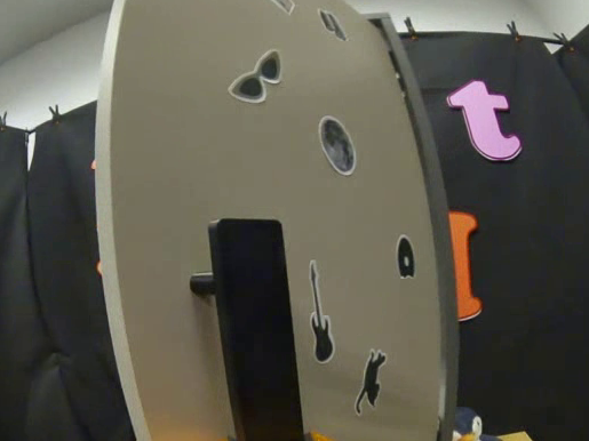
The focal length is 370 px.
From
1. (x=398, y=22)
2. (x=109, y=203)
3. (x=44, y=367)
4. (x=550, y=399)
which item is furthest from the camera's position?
(x=398, y=22)

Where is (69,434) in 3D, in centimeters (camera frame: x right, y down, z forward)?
(-68.4, 71.5, 79.9)

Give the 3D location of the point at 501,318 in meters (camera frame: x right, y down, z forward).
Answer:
(0.533, 0.257, 0.819)

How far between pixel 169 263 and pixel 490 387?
3.220 feet

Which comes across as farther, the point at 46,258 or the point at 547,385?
the point at 46,258

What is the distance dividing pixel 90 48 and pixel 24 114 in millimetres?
459

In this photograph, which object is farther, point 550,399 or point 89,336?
point 89,336

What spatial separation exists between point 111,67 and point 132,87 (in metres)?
0.014

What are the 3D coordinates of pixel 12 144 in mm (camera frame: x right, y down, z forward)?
(-1038, -392, 1100)

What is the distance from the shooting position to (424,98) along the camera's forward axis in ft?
3.133

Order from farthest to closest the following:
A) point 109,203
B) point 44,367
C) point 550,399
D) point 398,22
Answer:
point 398,22
point 44,367
point 550,399
point 109,203

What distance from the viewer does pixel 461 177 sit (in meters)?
0.903

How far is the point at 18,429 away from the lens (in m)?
0.713

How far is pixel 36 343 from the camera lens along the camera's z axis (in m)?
0.892

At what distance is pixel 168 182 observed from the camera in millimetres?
136

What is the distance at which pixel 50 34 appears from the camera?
1560 mm

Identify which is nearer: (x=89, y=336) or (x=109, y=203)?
(x=109, y=203)

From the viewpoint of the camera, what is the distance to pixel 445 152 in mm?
922

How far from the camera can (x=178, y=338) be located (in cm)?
12.3

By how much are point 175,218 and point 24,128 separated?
1637 millimetres

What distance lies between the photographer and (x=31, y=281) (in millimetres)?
980

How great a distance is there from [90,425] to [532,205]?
145.8 centimetres

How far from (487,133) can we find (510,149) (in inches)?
3.06
